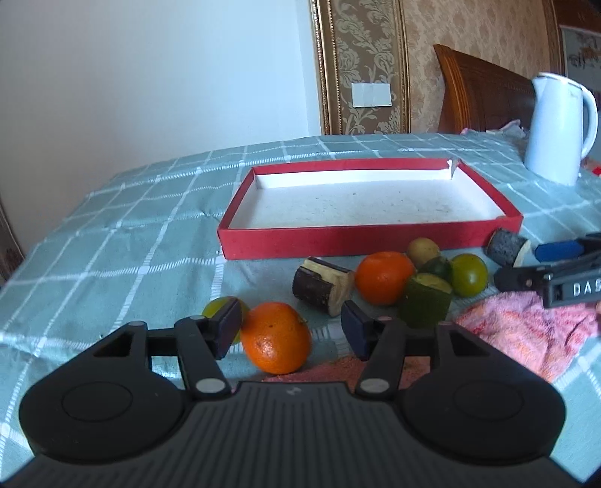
<question>Quick one: depth of point (195, 167) (meters)?</question>
<answer>0.535 meters</answer>
<question>what is distance between point (366, 226) and point (406, 154)
Use meters.</question>
<answer>0.363 meters</answer>
<question>What distance separates point (91, 82) from the camera (meters)?</question>
<answer>0.600 meters</answer>
<question>Need the closer of point (237, 243) and point (406, 154) to the camera.</question>
<answer>point (237, 243)</answer>
<question>What distance is point (267, 241) from the camera at (meters)?</question>
<answer>0.243 meters</answer>
<question>If I'm looking through this camera, how far away is point (207, 269) (meters)?</question>
<answer>0.253 meters</answer>
<question>For this image, determine the depth of point (366, 226). Use meters.</question>
<answer>0.228 meters</answer>
